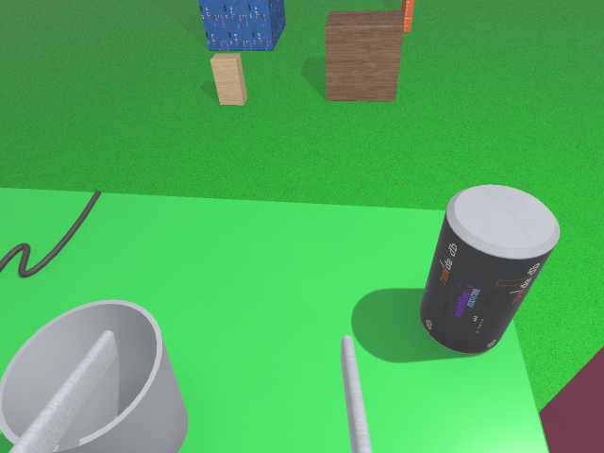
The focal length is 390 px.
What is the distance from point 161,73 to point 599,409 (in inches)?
109.03

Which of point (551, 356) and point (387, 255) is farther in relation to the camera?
point (551, 356)

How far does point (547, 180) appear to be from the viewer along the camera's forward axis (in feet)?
5.267

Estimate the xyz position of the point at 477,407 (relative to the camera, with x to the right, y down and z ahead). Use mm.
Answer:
(125, 129, 280)

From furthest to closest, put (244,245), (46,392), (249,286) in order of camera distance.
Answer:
(244,245), (249,286), (46,392)

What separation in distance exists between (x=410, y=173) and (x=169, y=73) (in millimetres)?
1806

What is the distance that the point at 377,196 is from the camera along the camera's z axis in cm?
159.5

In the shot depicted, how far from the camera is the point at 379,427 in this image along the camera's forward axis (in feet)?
0.898

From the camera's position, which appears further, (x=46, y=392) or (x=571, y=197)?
(x=571, y=197)

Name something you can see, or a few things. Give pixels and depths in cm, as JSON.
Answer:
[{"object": "can", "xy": [485, 265], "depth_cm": 23.5}, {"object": "cup", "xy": [119, 387], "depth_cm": 28.1}]

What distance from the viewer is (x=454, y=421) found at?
27.4 centimetres

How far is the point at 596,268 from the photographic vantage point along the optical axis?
1.280 metres

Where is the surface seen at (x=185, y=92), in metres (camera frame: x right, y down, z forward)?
(-0.707, -0.810, 2.376)

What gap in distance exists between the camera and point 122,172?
182.2 centimetres

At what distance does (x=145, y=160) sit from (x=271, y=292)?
5.644ft

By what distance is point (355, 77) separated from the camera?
2.084 m

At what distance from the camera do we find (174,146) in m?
1.953

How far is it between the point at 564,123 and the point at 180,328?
2.166m
